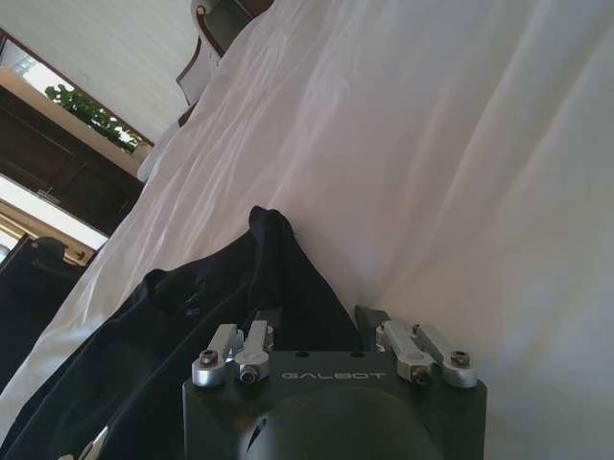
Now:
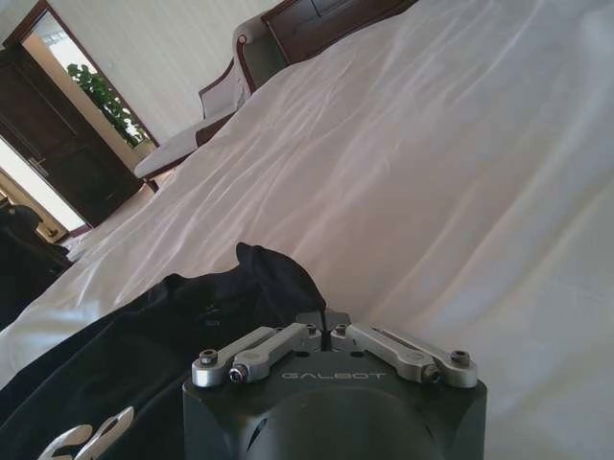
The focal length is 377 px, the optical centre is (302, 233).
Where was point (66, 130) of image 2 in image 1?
[63, 154]
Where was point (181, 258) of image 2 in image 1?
[165, 251]
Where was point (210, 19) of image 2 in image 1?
[165, 0]
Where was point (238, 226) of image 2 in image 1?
[211, 202]
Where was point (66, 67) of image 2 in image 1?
[44, 91]
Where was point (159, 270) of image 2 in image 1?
[147, 269]
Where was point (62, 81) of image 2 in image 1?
[45, 107]
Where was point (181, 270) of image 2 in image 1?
[165, 264]
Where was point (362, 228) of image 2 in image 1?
[329, 166]
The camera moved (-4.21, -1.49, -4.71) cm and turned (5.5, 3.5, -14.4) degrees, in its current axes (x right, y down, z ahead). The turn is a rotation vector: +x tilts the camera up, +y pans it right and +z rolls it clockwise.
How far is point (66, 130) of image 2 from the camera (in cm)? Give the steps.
In image 1: (63, 154)
Lens distortion: small
Without the rotation = (63, 154) rotated by (-5.5, -3.5, 14.4) degrees = (59, 128)
Shift in x = 59 − 66 = -7 px, too small to triangulate
Estimated depth ≈ 437.2 cm
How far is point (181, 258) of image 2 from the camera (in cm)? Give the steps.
In image 1: (165, 251)
Lens distortion: small
Without the rotation = (165, 251) rotated by (-5.5, -3.5, 14.4) degrees = (133, 249)
Shift in x = 133 − 181 = -48 px
Pixels from centre = 133 − 302 = -169 px
Depth = (focal length × move right − pixels from centre × move ahead) ÷ shift = (377 × (-4.21) − (-169) × (-4.71)) ÷ (-48) = (-1587.17 − 795.99) ÷ (-48) = -2383.16 ÷ (-48) = 49.6 cm
